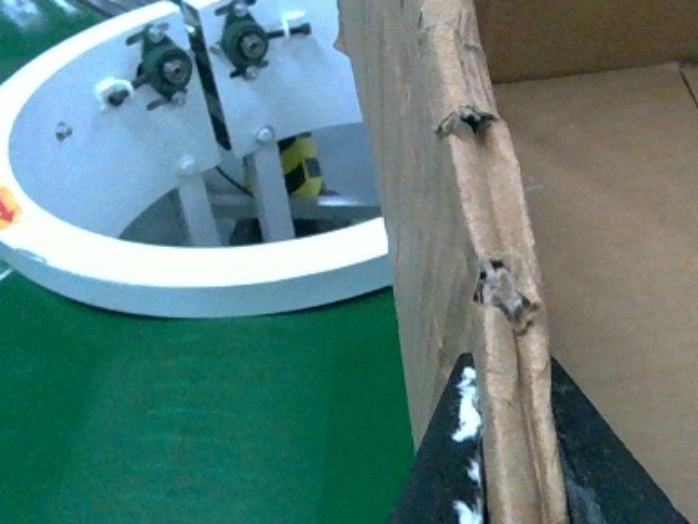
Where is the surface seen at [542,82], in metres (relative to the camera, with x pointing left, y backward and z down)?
(-0.094, -0.342, -0.087)

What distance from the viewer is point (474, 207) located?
0.09 meters

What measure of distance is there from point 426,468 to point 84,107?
0.85 metres

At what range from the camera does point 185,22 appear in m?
0.91

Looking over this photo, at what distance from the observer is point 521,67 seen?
1.099 feet

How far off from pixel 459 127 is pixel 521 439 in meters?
0.04

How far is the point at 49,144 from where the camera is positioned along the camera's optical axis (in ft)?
2.58

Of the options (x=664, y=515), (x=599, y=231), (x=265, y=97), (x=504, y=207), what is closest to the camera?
(x=664, y=515)

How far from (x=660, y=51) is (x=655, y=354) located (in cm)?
15.1

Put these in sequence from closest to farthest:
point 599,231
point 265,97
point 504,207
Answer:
point 504,207 < point 599,231 < point 265,97

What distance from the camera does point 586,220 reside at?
0.30 metres

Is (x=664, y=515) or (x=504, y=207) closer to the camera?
(x=664, y=515)

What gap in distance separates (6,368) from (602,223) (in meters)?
0.43

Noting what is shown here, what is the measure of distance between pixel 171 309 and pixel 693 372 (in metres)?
0.38

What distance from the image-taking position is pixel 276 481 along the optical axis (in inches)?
17.63

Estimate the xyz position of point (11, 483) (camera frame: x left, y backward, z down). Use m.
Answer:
(0.200, -0.474, 0.132)

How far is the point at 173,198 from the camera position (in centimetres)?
102.7

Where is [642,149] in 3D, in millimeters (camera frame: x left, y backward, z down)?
(-135, -321, -52)

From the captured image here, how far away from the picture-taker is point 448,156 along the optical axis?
9.6cm

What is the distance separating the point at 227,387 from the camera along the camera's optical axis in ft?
1.65

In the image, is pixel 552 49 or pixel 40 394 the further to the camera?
pixel 40 394

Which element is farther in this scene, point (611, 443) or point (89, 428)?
point (89, 428)

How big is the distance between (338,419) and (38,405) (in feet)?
0.66
